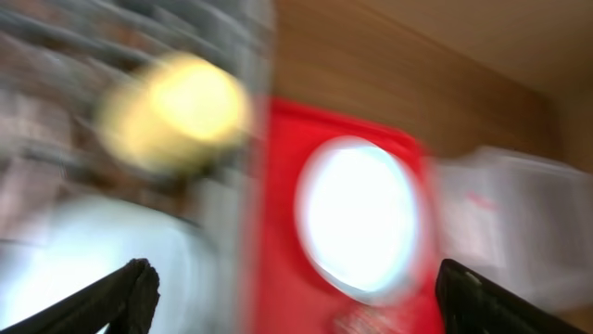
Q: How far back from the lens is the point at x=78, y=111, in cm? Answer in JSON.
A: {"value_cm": 24.0}
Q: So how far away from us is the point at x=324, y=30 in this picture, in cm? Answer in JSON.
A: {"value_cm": 41.4}
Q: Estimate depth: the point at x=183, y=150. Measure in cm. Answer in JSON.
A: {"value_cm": 19.9}
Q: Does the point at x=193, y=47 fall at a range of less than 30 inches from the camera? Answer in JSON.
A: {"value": true}
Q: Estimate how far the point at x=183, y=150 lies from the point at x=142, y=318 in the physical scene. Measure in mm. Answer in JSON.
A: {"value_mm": 128}
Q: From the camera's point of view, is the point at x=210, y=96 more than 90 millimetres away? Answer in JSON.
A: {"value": true}
